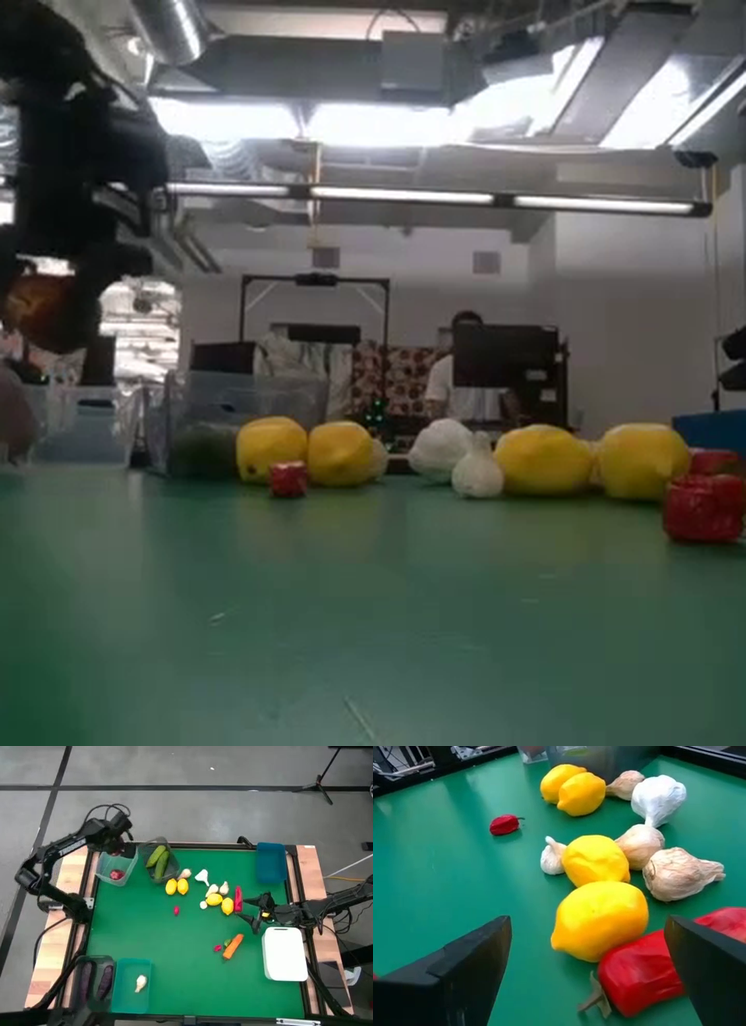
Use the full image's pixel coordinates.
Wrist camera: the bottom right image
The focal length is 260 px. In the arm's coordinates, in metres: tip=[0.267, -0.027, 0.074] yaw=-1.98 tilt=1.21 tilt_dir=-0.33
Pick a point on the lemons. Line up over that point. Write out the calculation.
Lemons: pixel (599, 918)
Spot straight below the gripper: (602, 997)
Gap right in the picture ≈ 0.004 m
Gap up in the picture ≈ 0.038 m
Picture right, in the arm's axes = (cos(yaw), sin(yaw)) = (cos(-1.98), sin(-1.98)) = (-0.398, -0.917)
Picture up, in the arm's axes = (-sin(yaw), cos(yaw)) = (0.917, -0.398)
Move = gap right × picture right + gap up × picture up = 0.004 × (-0.398, -0.917) + 0.038 × (0.917, -0.398) = (0.033, -0.019) m
New position = tip + move = (0.267, -0.027) + (0.033, -0.019) = (0.300, -0.046) m
Length of the move = √(0.033² + (-0.019)²) = 0.038 m
Lined up before moving (within 0.02 m)? 0.038 ≥ 0.02, so no
